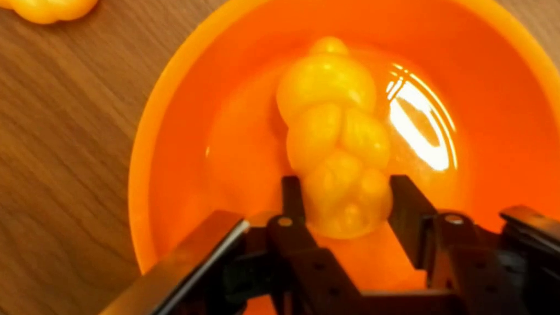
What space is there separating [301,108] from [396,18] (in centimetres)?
5.2

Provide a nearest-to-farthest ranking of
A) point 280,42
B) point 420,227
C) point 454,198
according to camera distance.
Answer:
point 420,227 < point 280,42 < point 454,198

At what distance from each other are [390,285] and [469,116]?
85 millimetres

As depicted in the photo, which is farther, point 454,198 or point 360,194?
point 454,198

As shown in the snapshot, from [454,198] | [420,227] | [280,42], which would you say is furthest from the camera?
[454,198]

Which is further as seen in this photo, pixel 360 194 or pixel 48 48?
pixel 48 48

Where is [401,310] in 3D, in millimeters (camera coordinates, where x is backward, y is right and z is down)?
(-90, 27, 34)

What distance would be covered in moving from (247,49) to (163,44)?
0.043 metres

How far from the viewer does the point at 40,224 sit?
178 mm

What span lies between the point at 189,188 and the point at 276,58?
6.7 cm

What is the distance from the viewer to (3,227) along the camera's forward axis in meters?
0.177

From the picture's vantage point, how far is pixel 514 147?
0.165 meters

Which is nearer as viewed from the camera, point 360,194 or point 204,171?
point 360,194

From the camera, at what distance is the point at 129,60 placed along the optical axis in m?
0.176

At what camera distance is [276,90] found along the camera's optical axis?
0.589 feet

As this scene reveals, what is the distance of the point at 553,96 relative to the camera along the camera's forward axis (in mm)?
146

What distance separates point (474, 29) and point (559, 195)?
69 mm

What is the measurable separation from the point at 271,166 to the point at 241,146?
16 mm

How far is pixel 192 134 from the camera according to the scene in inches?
6.52

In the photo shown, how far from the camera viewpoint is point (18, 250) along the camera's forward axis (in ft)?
0.584

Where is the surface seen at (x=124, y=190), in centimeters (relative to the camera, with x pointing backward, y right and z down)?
(-17.9, -6.9, 1.5)

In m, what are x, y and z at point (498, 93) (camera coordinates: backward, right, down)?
(-0.163, 0.089, -0.026)

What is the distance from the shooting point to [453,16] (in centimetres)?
15.0
